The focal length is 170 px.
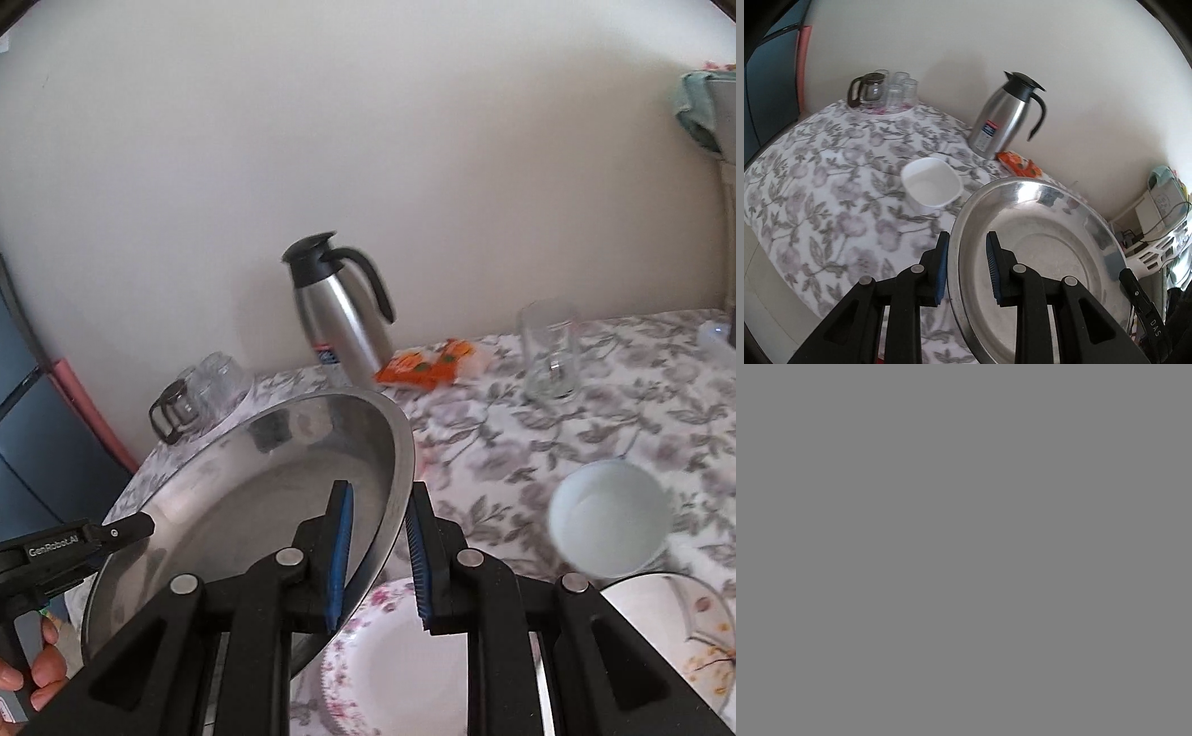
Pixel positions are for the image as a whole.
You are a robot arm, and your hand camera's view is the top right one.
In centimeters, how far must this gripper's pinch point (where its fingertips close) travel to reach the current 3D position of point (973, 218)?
1.7

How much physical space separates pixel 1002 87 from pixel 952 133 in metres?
0.22

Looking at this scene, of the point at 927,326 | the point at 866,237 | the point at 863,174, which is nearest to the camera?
the point at 927,326

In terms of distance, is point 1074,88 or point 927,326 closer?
point 927,326

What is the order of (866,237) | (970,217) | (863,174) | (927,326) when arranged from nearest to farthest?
(970,217) → (927,326) → (866,237) → (863,174)

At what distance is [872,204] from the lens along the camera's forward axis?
30.1cm

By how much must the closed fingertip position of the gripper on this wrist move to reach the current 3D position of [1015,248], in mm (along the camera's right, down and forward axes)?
(49, 22, 32)

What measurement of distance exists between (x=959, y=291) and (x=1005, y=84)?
0.47 m

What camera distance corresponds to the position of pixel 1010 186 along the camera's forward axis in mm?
173

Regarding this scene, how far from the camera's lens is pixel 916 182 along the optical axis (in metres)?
0.36

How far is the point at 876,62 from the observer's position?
518 mm

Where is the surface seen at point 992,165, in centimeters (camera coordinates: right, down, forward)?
(7.7, -8.2, 51.5)

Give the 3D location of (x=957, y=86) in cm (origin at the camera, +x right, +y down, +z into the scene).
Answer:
(-3.3, -38.3, 53.8)

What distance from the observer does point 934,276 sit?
0.07 meters

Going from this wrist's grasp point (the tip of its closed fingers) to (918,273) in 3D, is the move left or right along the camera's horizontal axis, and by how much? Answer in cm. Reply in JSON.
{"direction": "left", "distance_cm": 2.3}

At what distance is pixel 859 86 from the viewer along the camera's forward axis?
1.291ft

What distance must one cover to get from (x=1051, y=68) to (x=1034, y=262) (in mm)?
568

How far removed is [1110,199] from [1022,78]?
68.0 cm

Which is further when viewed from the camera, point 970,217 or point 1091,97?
point 1091,97

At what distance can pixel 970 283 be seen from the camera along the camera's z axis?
125 millimetres

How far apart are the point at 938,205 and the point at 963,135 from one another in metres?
0.35

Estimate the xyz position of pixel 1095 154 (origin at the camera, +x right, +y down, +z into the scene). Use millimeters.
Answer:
(499, -149, 523)

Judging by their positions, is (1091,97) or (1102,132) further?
(1102,132)

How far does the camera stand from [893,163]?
37.3 cm

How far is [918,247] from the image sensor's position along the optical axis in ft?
0.96

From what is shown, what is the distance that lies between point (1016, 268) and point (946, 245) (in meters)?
0.05

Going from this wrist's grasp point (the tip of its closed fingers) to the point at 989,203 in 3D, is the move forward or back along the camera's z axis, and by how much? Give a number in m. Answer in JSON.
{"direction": "forward", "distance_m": 0.030}
